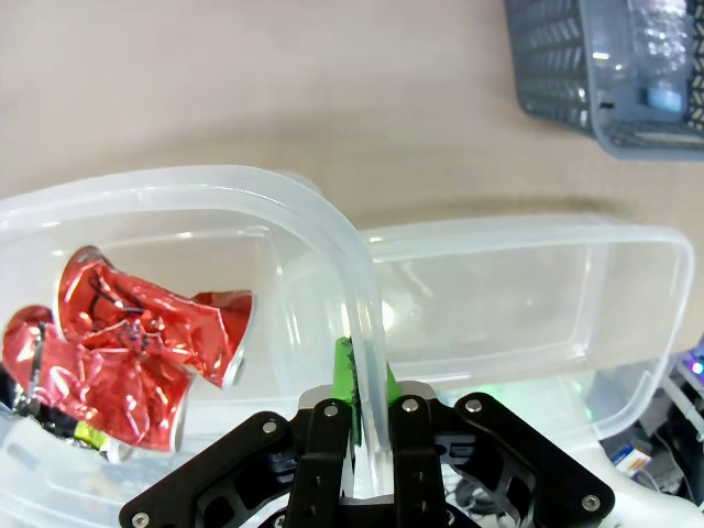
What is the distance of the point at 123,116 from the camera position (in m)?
0.27

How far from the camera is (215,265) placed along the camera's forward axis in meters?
0.30

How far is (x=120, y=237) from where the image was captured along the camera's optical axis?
291 millimetres

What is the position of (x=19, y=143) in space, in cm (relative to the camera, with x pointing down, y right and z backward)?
(-12.3, -31.7, -27.1)

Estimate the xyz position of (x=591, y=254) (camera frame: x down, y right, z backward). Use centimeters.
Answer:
(-1.7, 22.5, -33.1)

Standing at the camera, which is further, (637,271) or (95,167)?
(637,271)

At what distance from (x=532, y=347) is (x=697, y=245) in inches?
9.30

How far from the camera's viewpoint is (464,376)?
1.264 ft

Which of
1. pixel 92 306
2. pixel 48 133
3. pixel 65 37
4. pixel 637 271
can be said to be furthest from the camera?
pixel 637 271

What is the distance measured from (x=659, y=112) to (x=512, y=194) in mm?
176

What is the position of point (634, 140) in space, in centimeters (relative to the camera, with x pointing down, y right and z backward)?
(-8.1, 17.3, -19.4)

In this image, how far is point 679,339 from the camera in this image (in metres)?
0.38

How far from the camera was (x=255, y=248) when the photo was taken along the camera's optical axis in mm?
298

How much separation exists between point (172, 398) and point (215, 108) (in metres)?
0.21

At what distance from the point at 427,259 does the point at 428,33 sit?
0.18 m

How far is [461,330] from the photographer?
0.36 metres

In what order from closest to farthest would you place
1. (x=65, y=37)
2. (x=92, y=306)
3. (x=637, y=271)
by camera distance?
(x=92, y=306)
(x=65, y=37)
(x=637, y=271)

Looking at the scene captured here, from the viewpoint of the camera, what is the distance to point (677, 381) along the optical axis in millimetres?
1484

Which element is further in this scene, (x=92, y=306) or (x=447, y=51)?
(x=447, y=51)

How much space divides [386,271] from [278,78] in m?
0.18

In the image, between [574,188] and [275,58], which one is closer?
[275,58]

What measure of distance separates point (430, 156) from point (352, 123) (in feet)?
0.21

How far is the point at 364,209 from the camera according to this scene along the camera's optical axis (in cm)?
31.2
